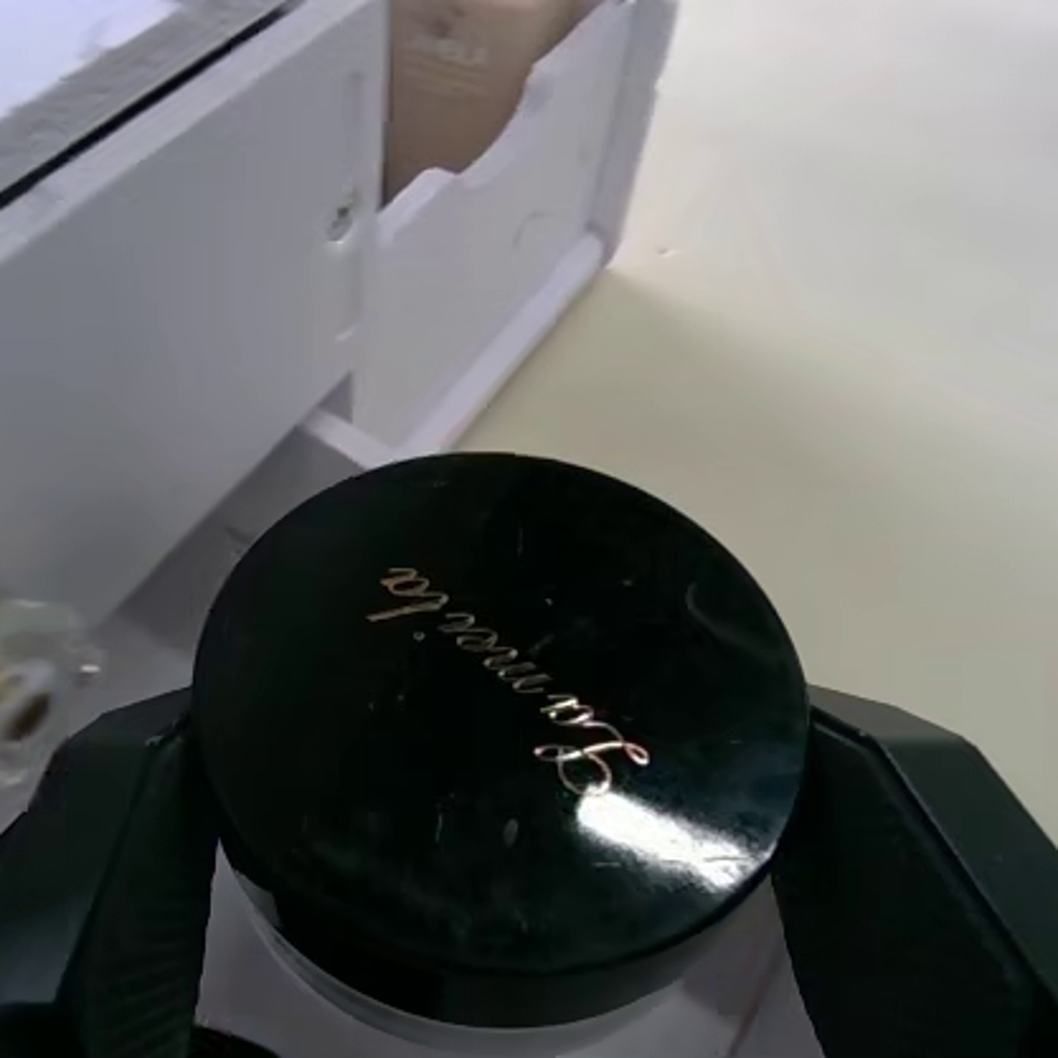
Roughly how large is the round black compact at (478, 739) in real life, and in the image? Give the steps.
Real span ≈ 4.7 cm
Opposite edges: (193, 706), (800, 777)
Span in pixels = √((800 - 193)² + (777 - 706)²) = 611 px
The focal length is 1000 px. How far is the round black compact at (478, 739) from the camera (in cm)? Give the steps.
Depth = focal length × real span / span in pixels = 1000 × 4.7 / 611 = 7.7 cm
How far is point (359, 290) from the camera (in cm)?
12.6
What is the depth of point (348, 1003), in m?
0.08
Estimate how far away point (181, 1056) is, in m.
0.08
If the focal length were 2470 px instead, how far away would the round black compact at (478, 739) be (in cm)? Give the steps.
Depth = focal length × real span / span in pixels = 2470 × 4.7 / 611 = 19.0 cm
